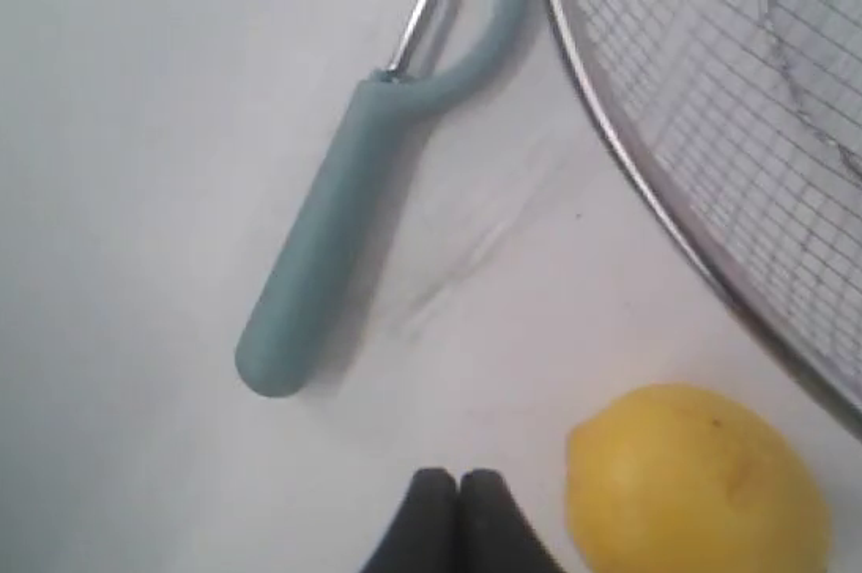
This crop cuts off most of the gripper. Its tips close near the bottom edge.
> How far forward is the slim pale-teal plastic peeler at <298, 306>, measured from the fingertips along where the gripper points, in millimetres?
113
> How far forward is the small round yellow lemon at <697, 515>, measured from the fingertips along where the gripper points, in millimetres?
43
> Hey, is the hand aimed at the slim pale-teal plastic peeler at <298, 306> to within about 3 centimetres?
no
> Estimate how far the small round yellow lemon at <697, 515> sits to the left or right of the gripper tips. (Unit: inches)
2.1 right
